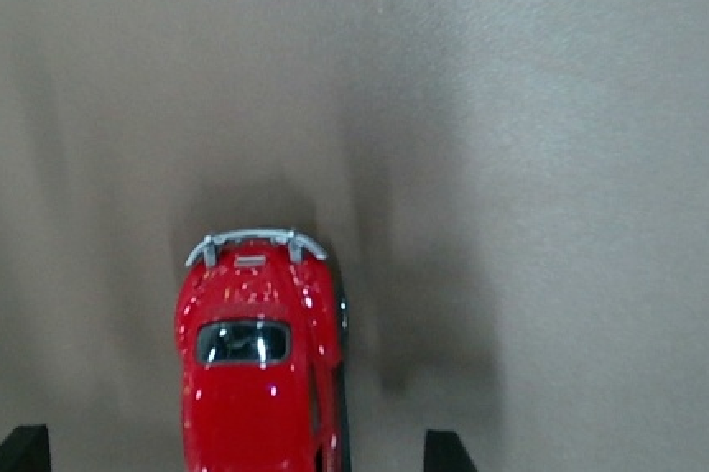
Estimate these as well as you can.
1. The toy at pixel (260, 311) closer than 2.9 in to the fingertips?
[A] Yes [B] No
[A]
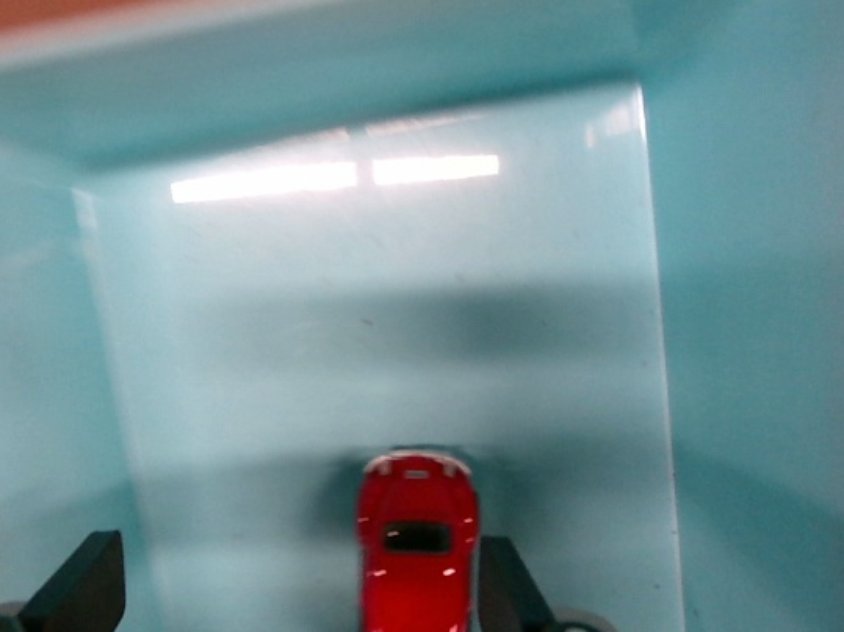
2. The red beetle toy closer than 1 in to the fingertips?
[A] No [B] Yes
[A]
